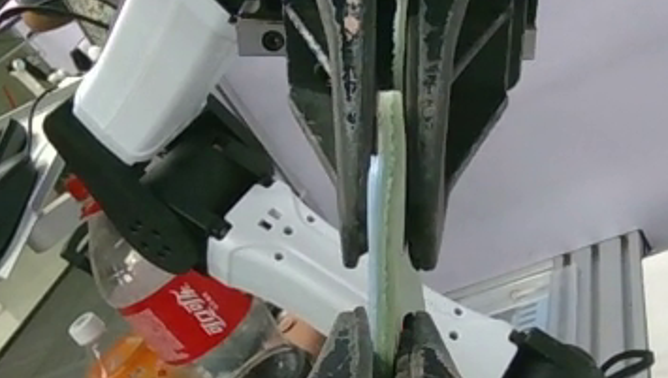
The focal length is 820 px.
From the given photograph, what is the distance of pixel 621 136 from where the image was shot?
2.352 feet

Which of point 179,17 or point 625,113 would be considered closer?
point 179,17

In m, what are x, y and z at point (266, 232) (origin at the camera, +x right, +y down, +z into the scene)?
(-0.039, 0.027, 0.495)

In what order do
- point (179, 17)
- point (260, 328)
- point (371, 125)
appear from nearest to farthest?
1. point (371, 125)
2. point (179, 17)
3. point (260, 328)

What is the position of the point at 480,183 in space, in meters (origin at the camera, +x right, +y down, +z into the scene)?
(0.144, -0.005, 0.786)

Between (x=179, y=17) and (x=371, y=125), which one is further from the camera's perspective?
(x=179, y=17)

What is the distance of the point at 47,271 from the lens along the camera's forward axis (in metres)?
4.725

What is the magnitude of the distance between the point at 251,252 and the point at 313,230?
4.2 cm

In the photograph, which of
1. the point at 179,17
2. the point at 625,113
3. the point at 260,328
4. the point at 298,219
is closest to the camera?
the point at 179,17

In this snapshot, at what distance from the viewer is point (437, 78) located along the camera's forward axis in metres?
0.155

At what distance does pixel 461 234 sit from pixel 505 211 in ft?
0.175

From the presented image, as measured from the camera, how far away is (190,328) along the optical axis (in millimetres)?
717

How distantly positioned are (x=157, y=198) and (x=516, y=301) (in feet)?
1.395

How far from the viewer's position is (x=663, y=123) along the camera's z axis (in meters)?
0.700

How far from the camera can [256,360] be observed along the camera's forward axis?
821mm

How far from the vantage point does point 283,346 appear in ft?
2.645

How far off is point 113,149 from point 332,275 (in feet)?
0.474

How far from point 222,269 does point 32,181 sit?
0.672 ft

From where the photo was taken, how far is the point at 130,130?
456mm

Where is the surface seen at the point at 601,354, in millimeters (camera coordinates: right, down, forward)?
(224, 139, 658)

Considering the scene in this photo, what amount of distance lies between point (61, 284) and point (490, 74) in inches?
190.50

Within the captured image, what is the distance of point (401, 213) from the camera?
0.447 feet
